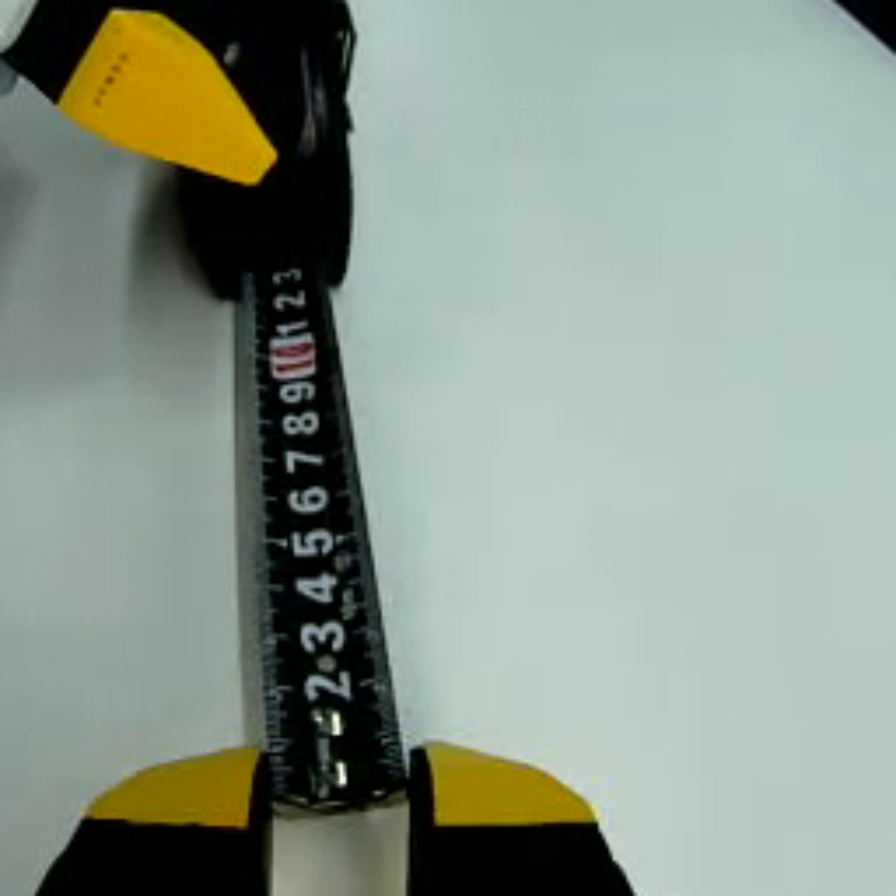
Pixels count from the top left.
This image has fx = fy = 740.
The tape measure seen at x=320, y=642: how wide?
22 millimetres
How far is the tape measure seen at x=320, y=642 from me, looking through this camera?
125 millimetres
